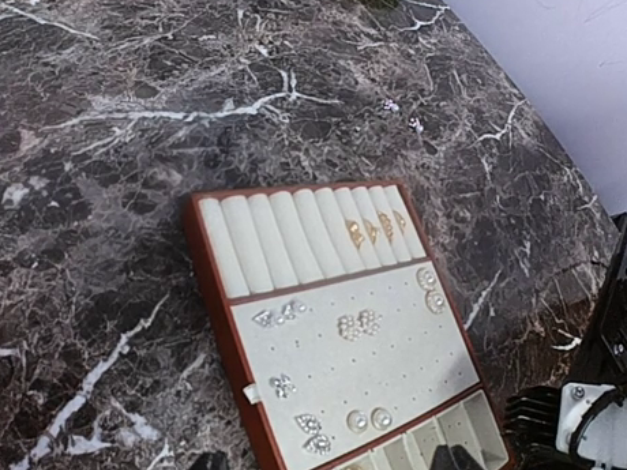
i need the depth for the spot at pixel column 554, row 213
Around 47.7 cm.

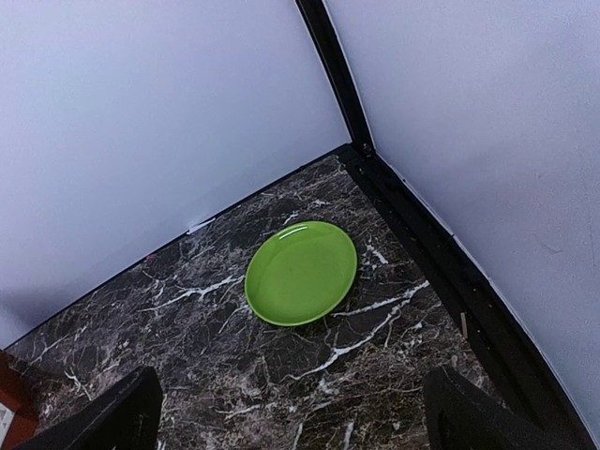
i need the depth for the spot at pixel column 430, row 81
Around 27.0 cm.

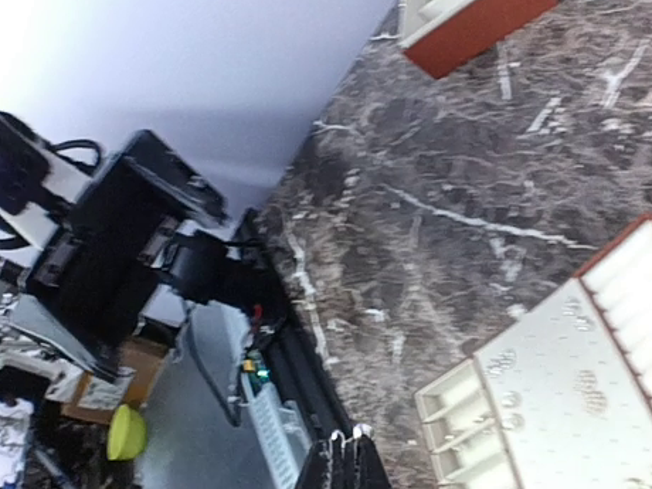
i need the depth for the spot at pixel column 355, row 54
Around 77.2 cm.

